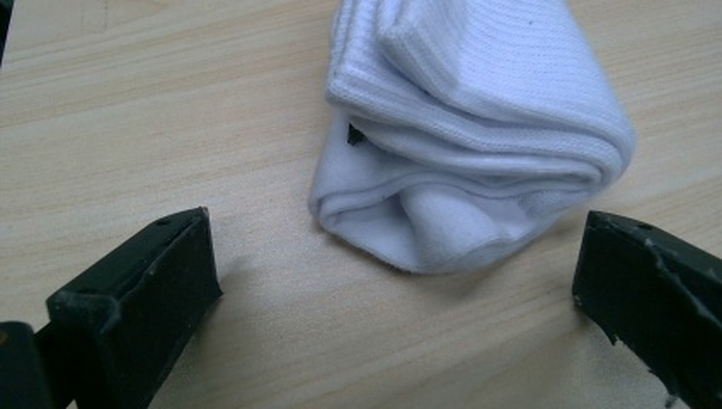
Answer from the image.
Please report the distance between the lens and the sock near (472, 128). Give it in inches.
3.1 in
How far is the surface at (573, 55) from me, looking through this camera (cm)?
9.0 cm
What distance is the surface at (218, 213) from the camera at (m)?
0.107 m
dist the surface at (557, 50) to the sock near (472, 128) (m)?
0.034 m
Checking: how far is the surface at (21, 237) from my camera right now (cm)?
10.4 cm
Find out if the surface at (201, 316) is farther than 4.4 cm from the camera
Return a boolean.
true
